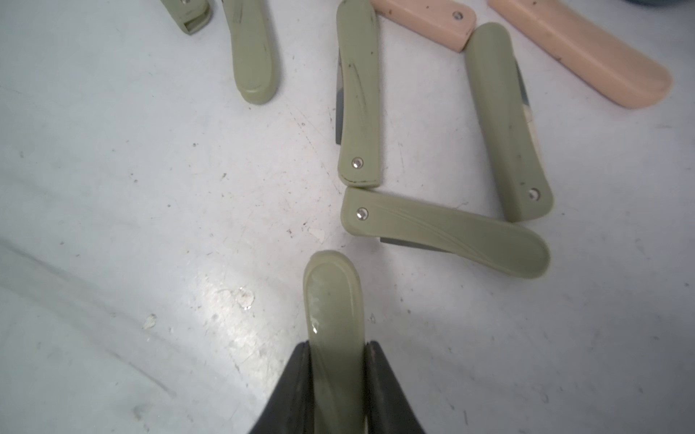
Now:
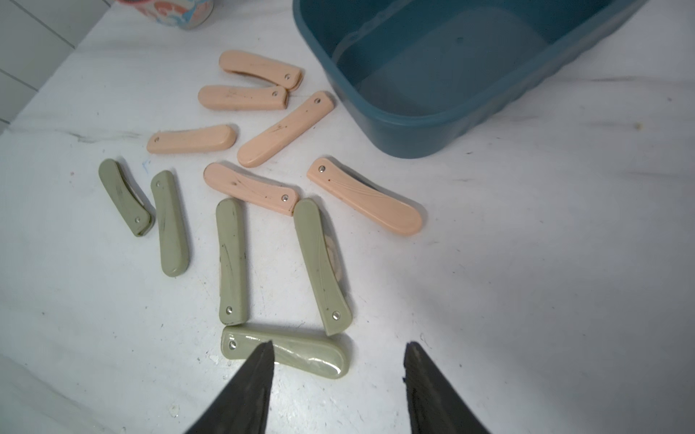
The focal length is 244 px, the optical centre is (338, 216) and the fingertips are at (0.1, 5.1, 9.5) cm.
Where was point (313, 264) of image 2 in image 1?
[505, 117]
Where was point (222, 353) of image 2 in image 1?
[342, 224]
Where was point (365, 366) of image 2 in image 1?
[555, 271]
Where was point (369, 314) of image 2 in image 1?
[566, 205]
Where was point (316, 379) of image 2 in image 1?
[483, 279]
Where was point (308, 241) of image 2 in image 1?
[496, 83]
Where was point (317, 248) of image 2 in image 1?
[510, 96]
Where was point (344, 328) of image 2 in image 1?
[541, 214]
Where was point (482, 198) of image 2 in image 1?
out of view
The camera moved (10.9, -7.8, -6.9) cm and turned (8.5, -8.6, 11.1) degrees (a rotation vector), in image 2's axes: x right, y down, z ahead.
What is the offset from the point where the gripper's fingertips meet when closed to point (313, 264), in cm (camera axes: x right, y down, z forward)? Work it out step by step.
Match in image 1: (505, 117)
Lens distortion: small
Without the rotation = (505, 117) rotated by (-8.5, 8.6, -11.1) degrees = (531, 113)
Shift in x = 531 - 313 = 218 px
Pixels from centre = 531 - 338 = 193 px
Depth = (focal length * move right - pixels from centre * move ahead) / shift = (244 * 10.9 - 193 * (-6.9)) / 218 = (2659.6 - (-1331.7)) / 218 = 3991.3 / 218 = 18.3 cm
Right of the camera ~ -1.8 cm
Down from the camera ~ 3.3 cm
From the fingertips = (right, down, depth) - fingertips = (-1.8, 3.3, 18.3) - (0.1, 5.1, 9.5) = (-1.9, -1.8, 8.8) cm
Would closing now pinch that exact spot? no
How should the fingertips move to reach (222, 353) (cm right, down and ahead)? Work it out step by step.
Match in image 1: (342, 224)
Lens distortion: small
Without the rotation = (342, 224) rotated by (-8.5, 8.6, -11.1) degrees = (384, 256)
Shift in x = 384 - 222 = 162 px
Pixels from centre = 384 - 338 = 46 px
Depth = (focal length * move right - pixels from centre * move ahead) / shift = (244 * 10.9 - 46 * (-6.9)) / 162 = (2659.6 - (-317.4)) / 162 = 2977 / 162 = 18.4 cm
Right of the camera ~ -8.7 cm
Down from the camera ~ 9.7 cm
From the fingertips = (right, down, depth) - fingertips = (-8.7, 9.7, 18.4) - (0.1, 5.1, 9.5) = (-8.8, 4.6, 8.9) cm
Would closing now pinch that exact spot? no
